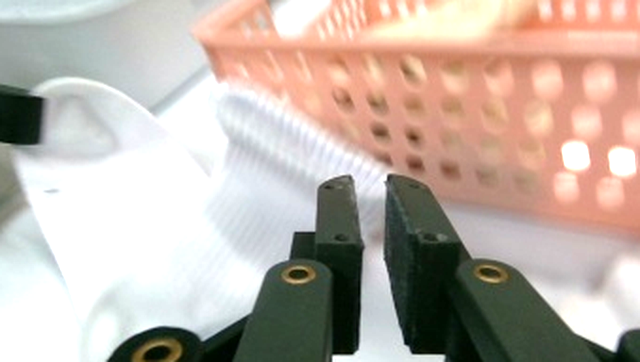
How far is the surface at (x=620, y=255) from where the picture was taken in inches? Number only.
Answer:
6.1
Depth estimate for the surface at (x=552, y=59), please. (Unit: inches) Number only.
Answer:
5.0
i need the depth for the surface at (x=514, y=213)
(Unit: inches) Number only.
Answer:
7.1
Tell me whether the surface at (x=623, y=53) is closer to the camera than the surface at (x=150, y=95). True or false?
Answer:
true
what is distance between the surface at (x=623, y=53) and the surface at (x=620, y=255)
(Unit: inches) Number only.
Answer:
3.3
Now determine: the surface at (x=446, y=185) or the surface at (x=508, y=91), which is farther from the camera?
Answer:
surface at (x=446, y=185)
